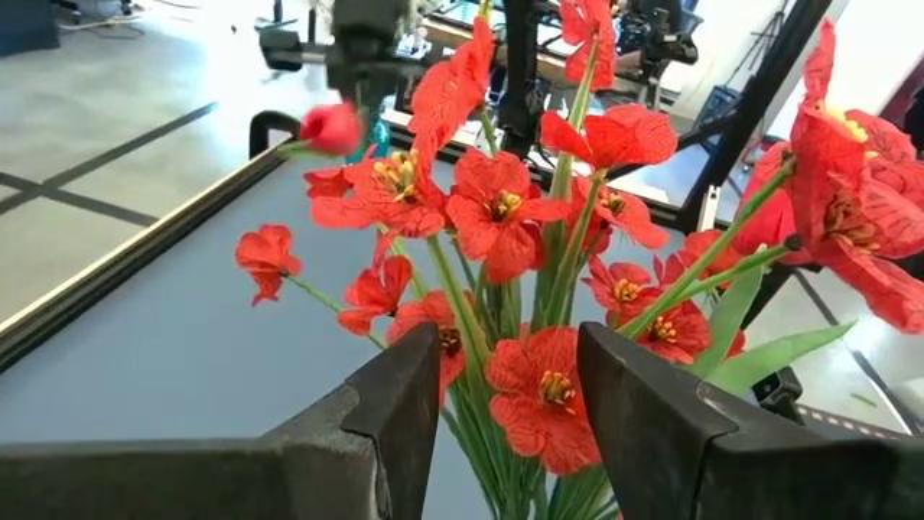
three-part fingertip move to the broad leaf located at (748, 367) (m): right 0.11, down 0.05 and forward 0.07
